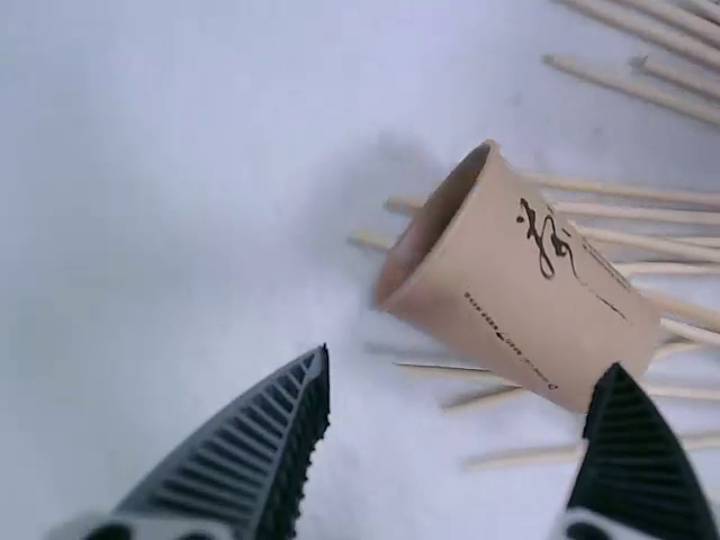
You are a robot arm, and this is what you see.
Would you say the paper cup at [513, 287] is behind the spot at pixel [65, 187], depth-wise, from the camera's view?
No
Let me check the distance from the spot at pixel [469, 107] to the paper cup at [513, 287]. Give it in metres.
Just about 0.090 m.
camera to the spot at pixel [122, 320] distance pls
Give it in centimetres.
Depth: 24.6 cm.
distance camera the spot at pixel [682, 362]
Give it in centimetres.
Maybe 21.6 cm.
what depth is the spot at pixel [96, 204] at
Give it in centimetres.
Its depth is about 23.8 cm.
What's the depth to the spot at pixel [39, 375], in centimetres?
Somewhere near 25.8 cm.
